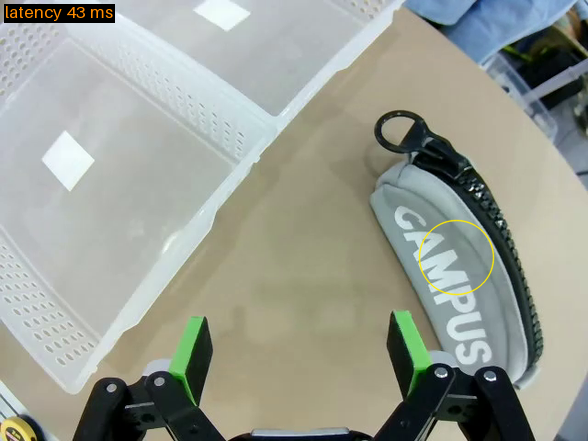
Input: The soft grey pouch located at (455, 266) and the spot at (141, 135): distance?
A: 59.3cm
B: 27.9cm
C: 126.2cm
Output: B: 27.9cm
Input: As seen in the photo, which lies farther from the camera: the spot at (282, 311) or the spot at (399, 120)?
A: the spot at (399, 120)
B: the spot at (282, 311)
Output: A: the spot at (399, 120)
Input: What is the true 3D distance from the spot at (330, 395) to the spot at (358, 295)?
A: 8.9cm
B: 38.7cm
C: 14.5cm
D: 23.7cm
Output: A: 8.9cm
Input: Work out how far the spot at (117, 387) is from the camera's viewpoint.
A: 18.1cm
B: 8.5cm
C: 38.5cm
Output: B: 8.5cm
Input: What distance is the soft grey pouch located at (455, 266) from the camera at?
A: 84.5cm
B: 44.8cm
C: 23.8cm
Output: C: 23.8cm
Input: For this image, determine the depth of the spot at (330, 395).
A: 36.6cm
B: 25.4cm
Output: B: 25.4cm
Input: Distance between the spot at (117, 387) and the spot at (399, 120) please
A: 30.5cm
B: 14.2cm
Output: A: 30.5cm
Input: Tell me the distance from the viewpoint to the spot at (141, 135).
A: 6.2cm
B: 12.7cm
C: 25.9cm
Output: C: 25.9cm
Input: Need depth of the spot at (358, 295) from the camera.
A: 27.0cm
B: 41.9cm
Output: A: 27.0cm
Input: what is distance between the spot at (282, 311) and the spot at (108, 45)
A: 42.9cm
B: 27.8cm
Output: B: 27.8cm
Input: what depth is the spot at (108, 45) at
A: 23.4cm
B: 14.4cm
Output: A: 23.4cm
